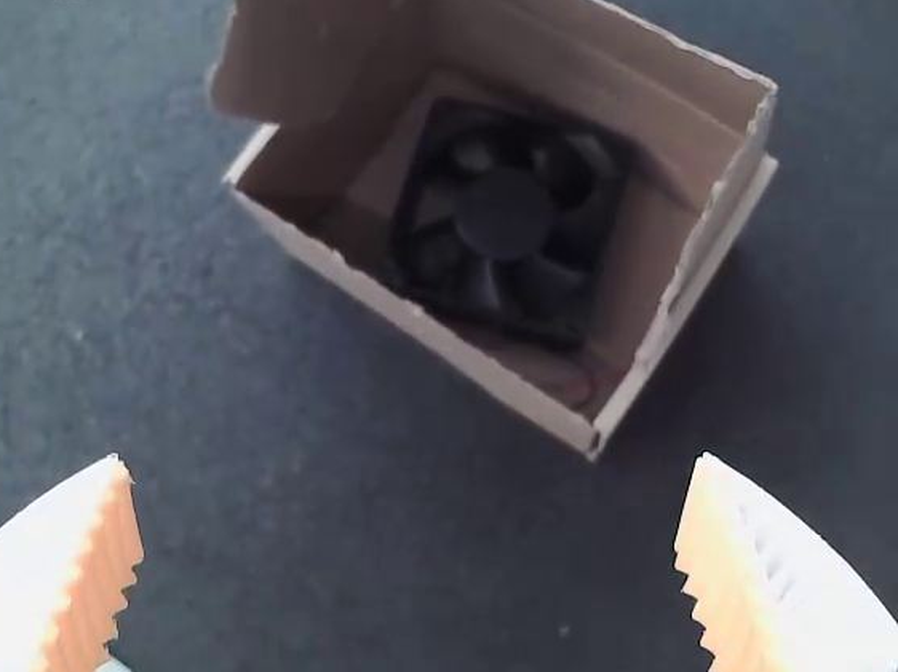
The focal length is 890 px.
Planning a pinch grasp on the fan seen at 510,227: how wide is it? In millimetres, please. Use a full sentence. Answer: The estimated width of the fan seen at 510,227 is 91 millimetres.
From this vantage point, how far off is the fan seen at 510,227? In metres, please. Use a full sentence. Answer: From where the picture was taken, the fan seen at 510,227 is about 0.367 metres away.
